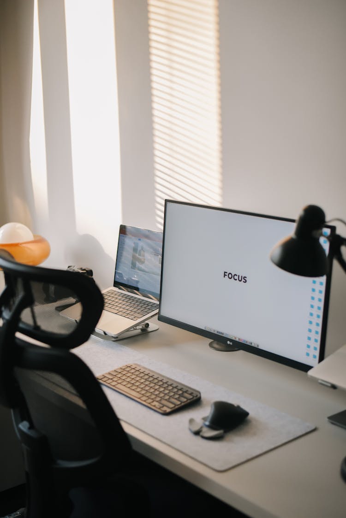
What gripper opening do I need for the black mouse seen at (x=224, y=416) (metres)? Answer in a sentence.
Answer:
To fit around the black mouse seen at (x=224, y=416), the fingers should spread 0.07 m.
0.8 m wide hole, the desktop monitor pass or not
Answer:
Yes.
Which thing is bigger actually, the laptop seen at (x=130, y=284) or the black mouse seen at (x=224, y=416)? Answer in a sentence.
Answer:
In the comparison of the laptop seen at (x=130, y=284) and the black mouse seen at (x=224, y=416), the larger is the laptop.
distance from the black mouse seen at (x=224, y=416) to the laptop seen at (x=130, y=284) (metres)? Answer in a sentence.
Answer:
A string stretched from the black mouse seen at (x=224, y=416) to the laptop seen at (x=130, y=284) would measure 0.89 m.
